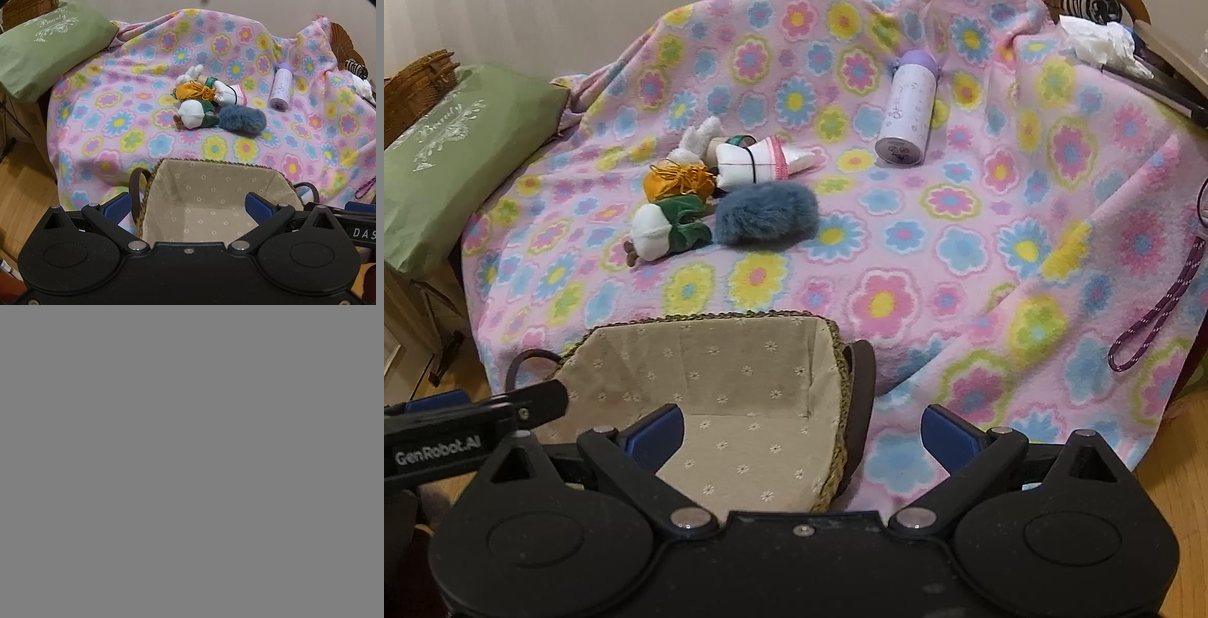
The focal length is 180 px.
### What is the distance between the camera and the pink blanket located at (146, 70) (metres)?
0.511 m

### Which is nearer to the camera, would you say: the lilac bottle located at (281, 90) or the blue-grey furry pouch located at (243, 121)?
The blue-grey furry pouch

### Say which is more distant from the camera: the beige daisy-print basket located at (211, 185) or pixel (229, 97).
Pixel (229, 97)

